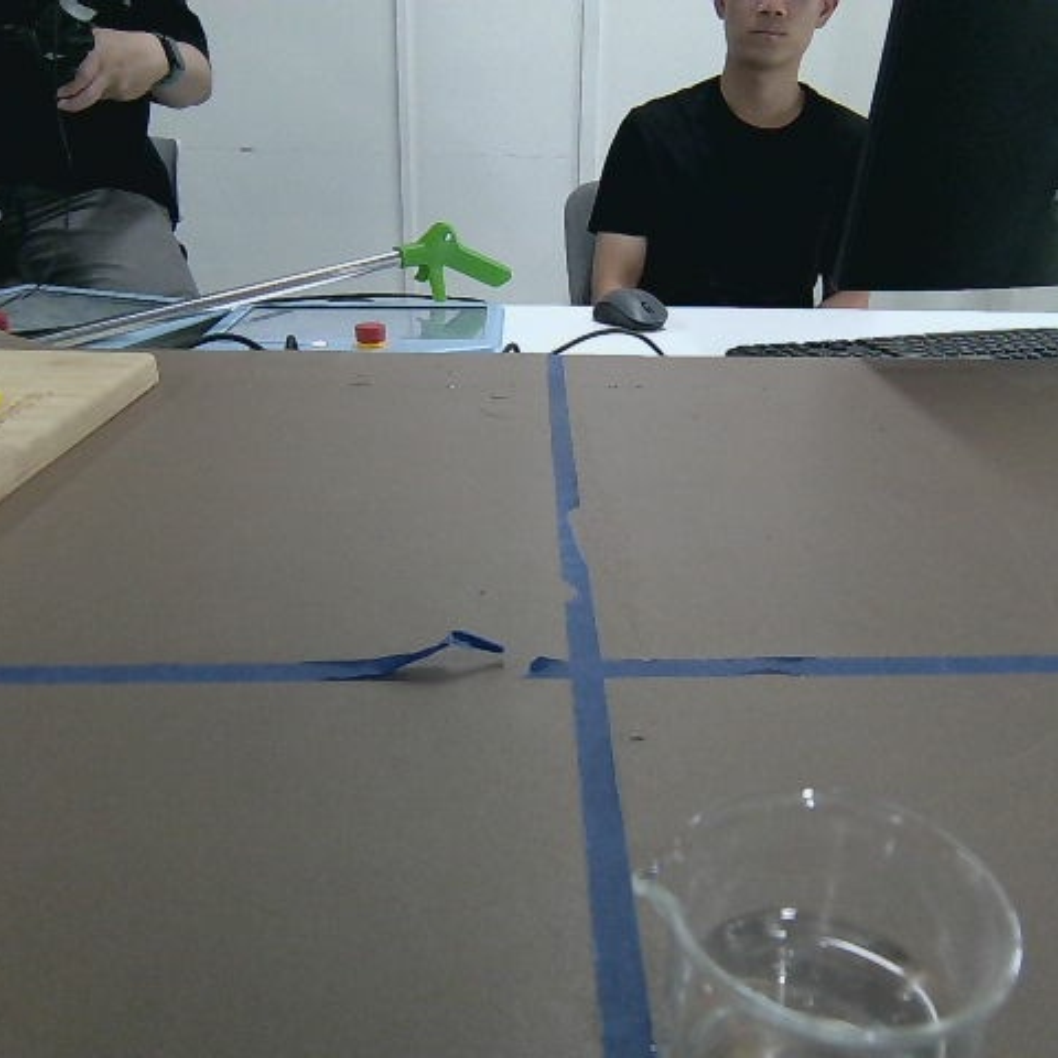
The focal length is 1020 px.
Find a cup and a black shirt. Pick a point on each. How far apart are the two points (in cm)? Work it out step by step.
Cup: pixel (838, 931), depth ≈ 22.1 cm
Black shirt: pixel (735, 203), depth ≈ 164.3 cm
Offset across the image ≈ 63.3 cm
Depth offset = 164.3 − 22.1 = 142.2 cm
Straight-line distance = √(offset across the image² + depth offset²) = √(63.3² + 142.2²) = 155.7 cm
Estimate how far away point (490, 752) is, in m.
0.277
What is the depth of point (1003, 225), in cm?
76.1
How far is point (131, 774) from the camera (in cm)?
26.4
